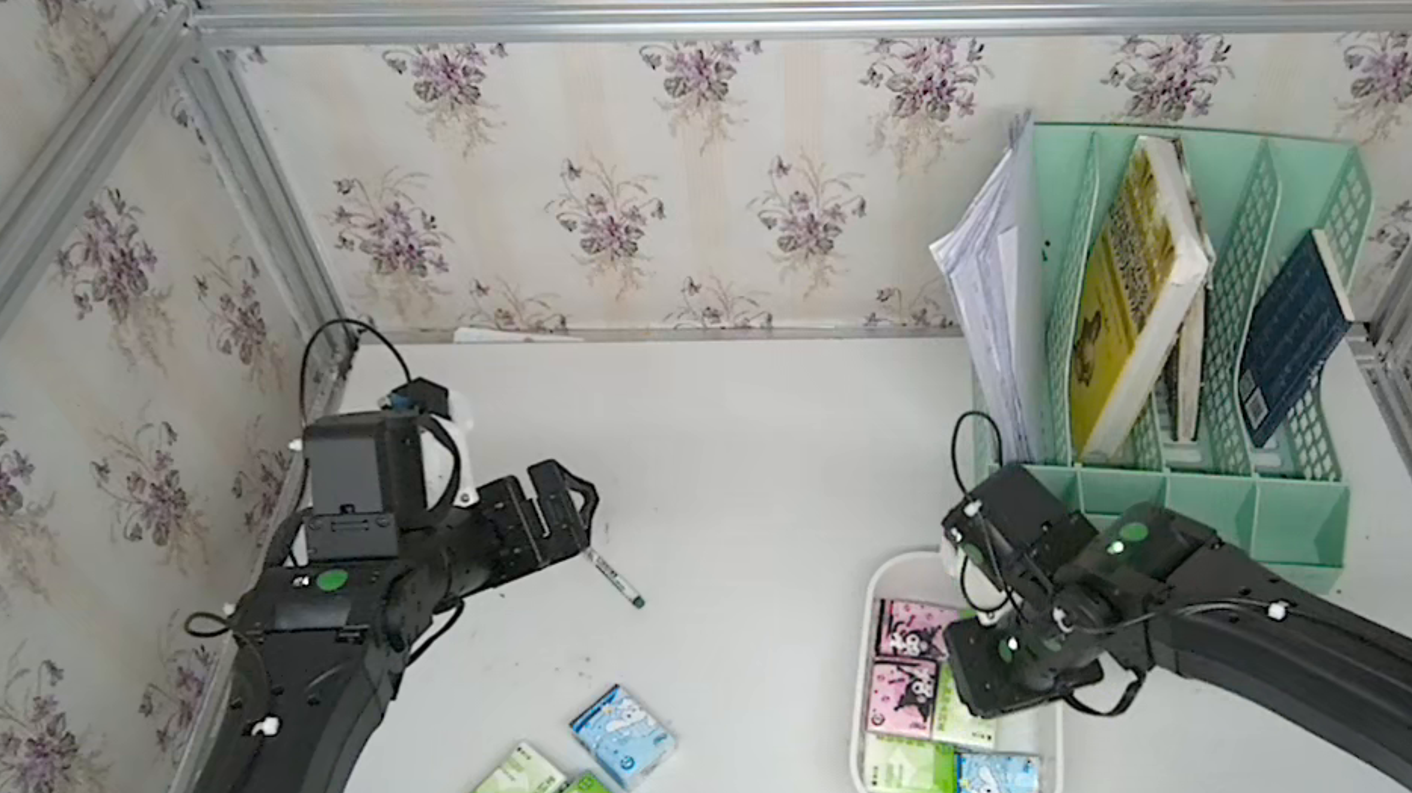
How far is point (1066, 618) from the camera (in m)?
0.611
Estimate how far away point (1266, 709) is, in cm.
54.8
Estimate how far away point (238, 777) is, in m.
0.475
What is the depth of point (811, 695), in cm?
92.3
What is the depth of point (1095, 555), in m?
0.614
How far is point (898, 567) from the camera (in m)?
0.965
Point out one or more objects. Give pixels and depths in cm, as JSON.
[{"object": "thin book in organizer", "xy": [1190, 369], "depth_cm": 105.5}, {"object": "yellow book", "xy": [1116, 367], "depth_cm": 101.0}, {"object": "dark blue notebook", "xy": [1282, 354], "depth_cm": 108.7}]
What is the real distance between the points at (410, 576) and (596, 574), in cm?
43.7
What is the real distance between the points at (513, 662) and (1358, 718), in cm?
70.5
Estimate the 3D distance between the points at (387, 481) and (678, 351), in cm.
64.9
